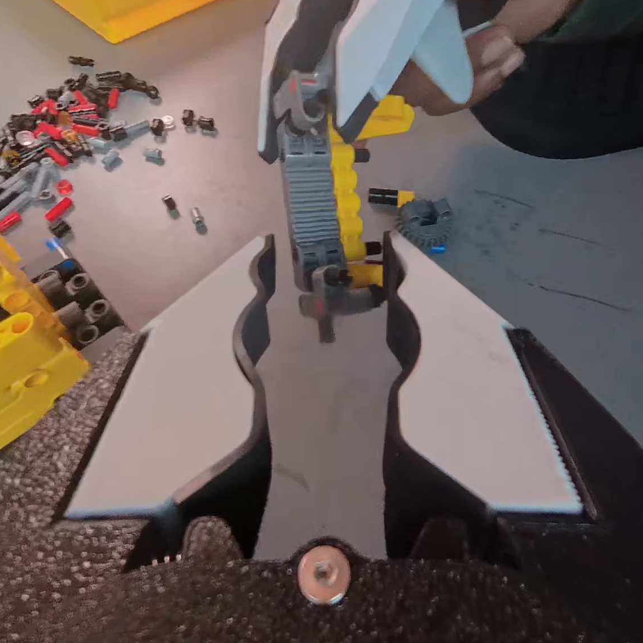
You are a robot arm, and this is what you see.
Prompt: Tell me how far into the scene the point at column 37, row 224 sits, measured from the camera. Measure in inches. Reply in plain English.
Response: Seen from the camera, the point at column 37, row 224 lies at a depth of 9 inches.

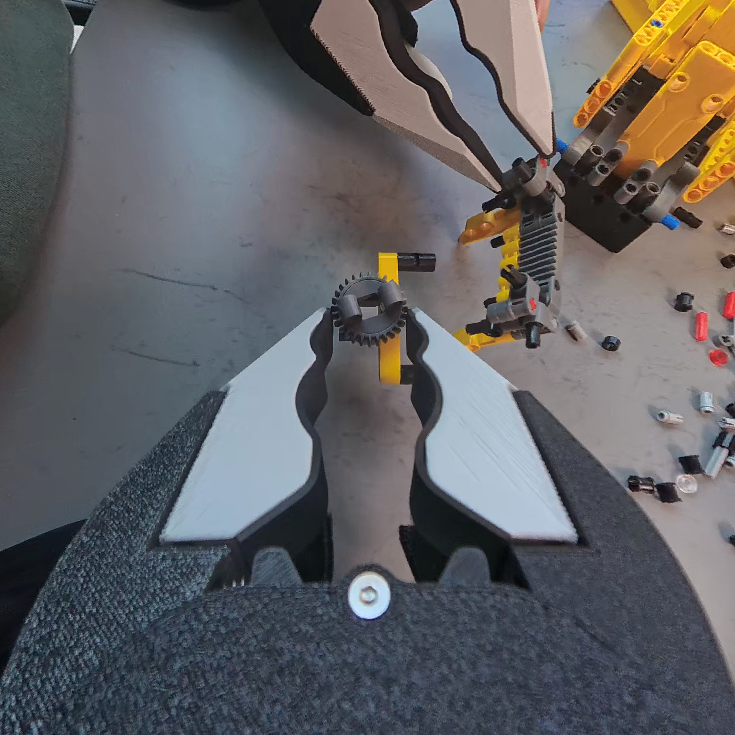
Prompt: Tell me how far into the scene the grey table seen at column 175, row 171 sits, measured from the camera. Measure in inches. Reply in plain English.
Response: Seen from the camera, the grey table seen at column 175, row 171 lies at a depth of 7 inches.

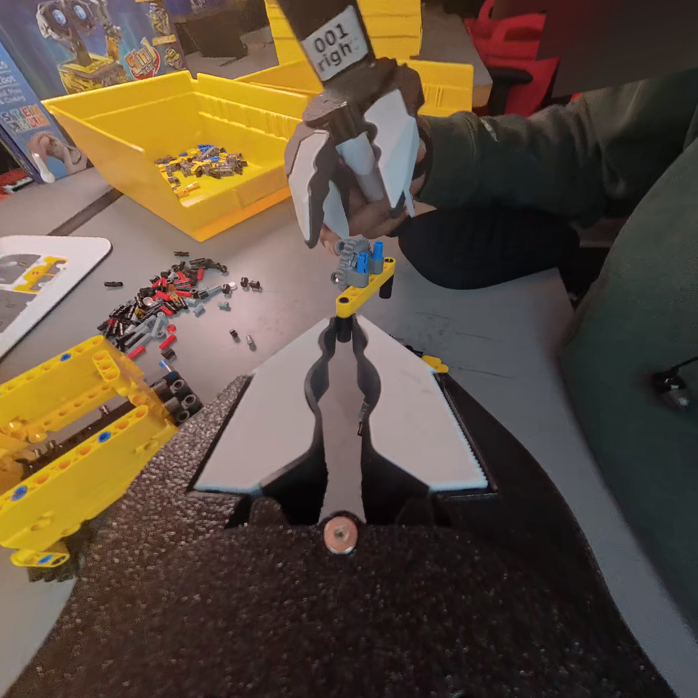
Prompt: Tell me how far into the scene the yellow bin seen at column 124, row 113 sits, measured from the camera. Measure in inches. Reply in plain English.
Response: Seen from the camera, the yellow bin seen at column 124, row 113 lies at a depth of 17 inches.

